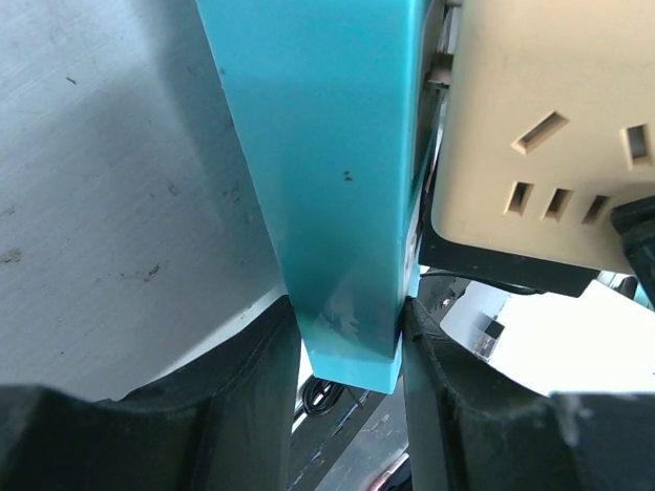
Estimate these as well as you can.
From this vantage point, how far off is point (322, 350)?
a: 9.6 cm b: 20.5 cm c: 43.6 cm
a
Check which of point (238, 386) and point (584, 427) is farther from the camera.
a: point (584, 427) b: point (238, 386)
b
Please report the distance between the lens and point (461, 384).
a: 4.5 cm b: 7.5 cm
b
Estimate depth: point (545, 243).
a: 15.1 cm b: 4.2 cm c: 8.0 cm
c
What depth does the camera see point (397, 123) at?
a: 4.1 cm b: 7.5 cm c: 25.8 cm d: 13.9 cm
b
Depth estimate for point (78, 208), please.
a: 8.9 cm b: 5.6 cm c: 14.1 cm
a
